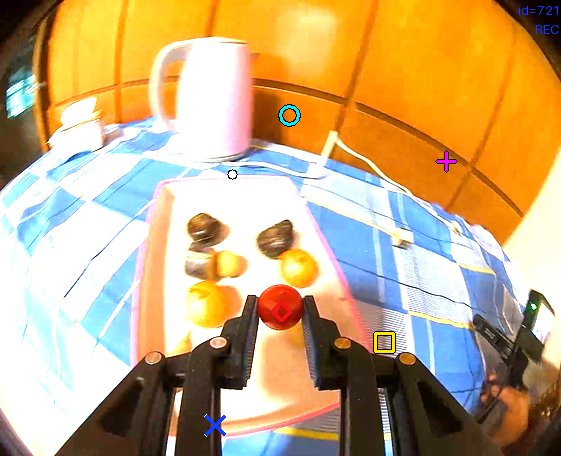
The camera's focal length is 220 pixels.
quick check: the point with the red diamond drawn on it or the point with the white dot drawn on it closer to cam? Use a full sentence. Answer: Of the point with the red diamond drawn on it and the point with the white dot drawn on it, the shallower in depth is the point with the red diamond drawn on it.
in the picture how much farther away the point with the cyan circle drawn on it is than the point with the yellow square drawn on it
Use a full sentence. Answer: The front-to-back separation from the point with the yellow square drawn on it back to the point with the cyan circle drawn on it is 10.4 in.
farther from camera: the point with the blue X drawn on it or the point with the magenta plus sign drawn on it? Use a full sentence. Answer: Ranking the point with the blue X drawn on it and the point with the magenta plus sign drawn on it by depth, the farther comes out as the point with the magenta plus sign drawn on it.
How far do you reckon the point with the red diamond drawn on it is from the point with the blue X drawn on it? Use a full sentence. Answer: The point with the red diamond drawn on it and the point with the blue X drawn on it sit about 2.7 in from each other.
